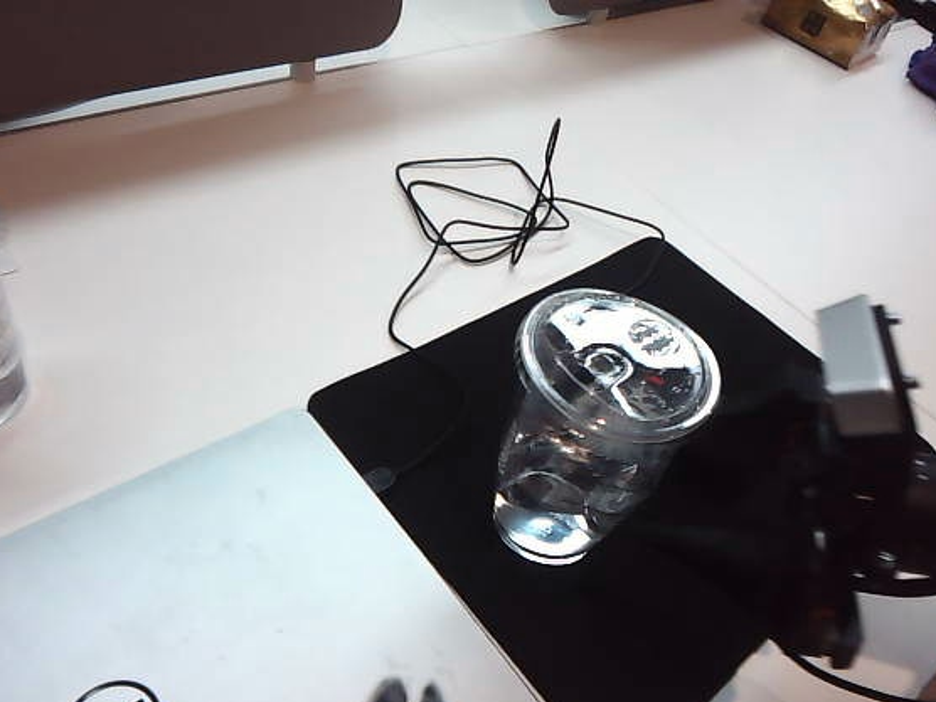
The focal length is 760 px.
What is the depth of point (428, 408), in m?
0.503
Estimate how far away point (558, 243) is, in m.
0.654
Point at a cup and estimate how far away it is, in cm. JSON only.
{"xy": [618, 379], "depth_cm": 34.4}
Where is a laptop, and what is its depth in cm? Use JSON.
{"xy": [180, 640], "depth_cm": 36.5}
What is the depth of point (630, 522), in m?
0.474
